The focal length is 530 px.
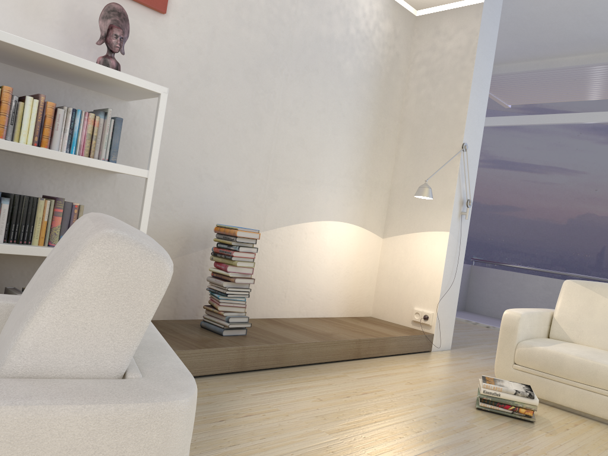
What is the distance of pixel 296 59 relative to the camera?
4154 mm

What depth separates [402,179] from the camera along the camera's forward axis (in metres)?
5.14

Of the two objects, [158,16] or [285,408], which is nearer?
[285,408]

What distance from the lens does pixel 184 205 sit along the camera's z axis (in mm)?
3564

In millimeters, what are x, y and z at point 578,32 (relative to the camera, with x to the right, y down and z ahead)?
(3093, -2204, 5931)

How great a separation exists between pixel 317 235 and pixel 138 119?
1857 mm

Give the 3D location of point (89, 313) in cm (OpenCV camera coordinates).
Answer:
(-38, 15, 93)

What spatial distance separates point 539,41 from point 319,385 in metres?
5.27

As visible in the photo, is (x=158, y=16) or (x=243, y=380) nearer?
(x=243, y=380)

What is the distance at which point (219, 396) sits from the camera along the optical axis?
8.77 feet

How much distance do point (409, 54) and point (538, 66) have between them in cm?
269

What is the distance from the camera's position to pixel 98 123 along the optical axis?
270cm

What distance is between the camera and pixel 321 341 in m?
3.64

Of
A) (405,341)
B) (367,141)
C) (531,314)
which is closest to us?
(531,314)

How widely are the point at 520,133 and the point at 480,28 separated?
22.4ft

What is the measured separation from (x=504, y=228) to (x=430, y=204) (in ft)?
22.0

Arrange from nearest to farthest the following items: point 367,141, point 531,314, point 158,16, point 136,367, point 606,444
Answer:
point 136,367, point 606,444, point 158,16, point 531,314, point 367,141

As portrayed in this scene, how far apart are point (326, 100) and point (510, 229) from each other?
25.3 ft

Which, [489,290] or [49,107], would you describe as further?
[489,290]

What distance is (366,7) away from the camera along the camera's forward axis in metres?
4.68

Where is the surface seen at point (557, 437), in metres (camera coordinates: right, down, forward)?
(1.37, 1.13, 2.83)

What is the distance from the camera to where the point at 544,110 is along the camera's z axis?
11.3 m

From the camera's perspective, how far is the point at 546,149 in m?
10.9
